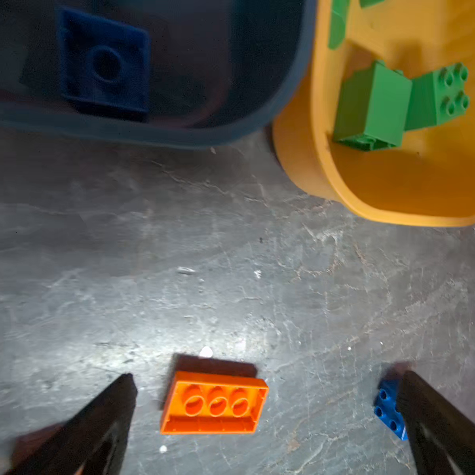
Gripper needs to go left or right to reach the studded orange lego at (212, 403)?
left

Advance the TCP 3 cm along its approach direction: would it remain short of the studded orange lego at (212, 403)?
Yes.

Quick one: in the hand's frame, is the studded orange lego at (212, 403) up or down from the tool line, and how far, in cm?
Move the gripper 7.8 cm down.

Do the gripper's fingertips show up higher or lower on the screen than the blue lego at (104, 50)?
In the image, the gripper's fingertips appear lower than the blue lego at (104, 50).

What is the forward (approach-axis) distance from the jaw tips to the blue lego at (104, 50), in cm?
It's 7.1 cm.

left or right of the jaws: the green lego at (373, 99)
The green lego at (373, 99)? right.

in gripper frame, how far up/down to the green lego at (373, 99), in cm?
It's 8.4 cm up.

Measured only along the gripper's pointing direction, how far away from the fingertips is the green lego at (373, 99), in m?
0.114 m or so.

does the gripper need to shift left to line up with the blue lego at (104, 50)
Yes.

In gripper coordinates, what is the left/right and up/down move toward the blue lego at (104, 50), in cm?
Move 6.6 cm left and 10.2 cm up.

